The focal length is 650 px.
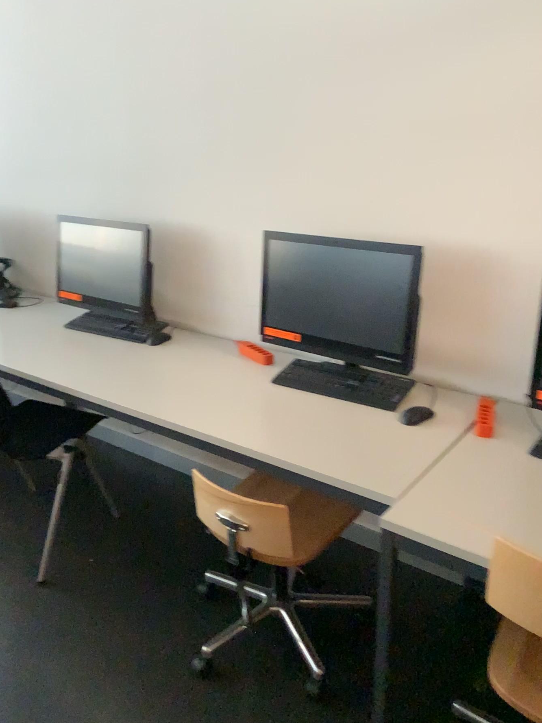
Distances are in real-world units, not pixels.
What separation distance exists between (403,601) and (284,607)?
43 cm

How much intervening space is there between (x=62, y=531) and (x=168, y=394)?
3.01 ft

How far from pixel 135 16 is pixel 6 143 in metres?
1.10

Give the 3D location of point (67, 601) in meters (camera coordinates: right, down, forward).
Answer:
(-0.70, 0.83, 2.26)

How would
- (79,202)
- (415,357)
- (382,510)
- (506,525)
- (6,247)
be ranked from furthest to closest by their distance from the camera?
1. (6,247)
2. (79,202)
3. (415,357)
4. (382,510)
5. (506,525)

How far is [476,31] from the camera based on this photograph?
1789 mm

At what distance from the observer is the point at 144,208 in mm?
2769

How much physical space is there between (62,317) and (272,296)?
1.23 metres

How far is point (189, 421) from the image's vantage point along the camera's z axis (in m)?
1.92

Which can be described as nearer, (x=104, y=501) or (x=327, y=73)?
(x=327, y=73)

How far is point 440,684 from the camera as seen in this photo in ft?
6.31

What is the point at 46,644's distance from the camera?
6.83 feet

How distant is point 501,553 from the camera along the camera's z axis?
50.6 inches

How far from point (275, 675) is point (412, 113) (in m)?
1.74

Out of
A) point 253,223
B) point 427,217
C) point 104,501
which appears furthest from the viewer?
point 104,501

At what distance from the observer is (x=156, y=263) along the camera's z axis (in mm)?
2814

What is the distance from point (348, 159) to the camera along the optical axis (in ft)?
7.02

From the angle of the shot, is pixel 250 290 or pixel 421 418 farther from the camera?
pixel 250 290

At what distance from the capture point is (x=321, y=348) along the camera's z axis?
7.59 feet

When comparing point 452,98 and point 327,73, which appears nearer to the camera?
point 452,98

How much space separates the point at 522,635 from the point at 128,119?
2.31 metres

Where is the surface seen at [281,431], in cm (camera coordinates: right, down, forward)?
(3, 20, 188)

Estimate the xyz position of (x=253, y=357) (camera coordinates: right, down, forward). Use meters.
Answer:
(-0.06, -0.01, 2.40)
